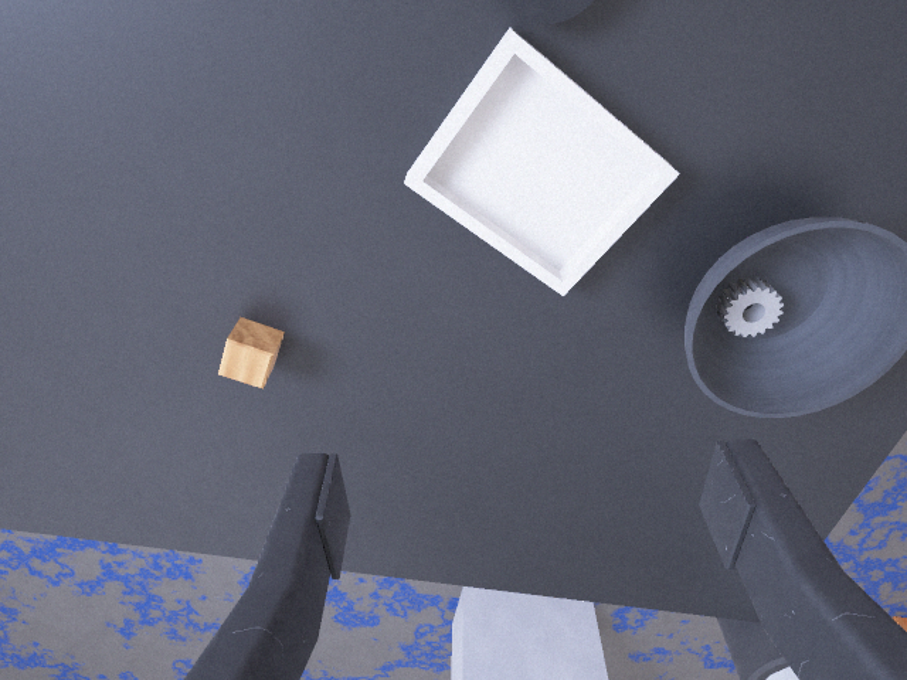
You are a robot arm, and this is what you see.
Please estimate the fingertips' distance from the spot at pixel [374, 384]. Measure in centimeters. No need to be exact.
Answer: 25 cm
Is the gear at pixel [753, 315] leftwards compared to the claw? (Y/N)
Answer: N
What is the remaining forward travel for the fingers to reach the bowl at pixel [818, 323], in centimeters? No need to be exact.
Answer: 19 cm
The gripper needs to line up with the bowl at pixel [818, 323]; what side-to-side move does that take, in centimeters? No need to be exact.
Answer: right 18 cm
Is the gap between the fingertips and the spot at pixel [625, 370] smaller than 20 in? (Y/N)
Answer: Y
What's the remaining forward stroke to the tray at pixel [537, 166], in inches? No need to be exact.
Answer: 8 in
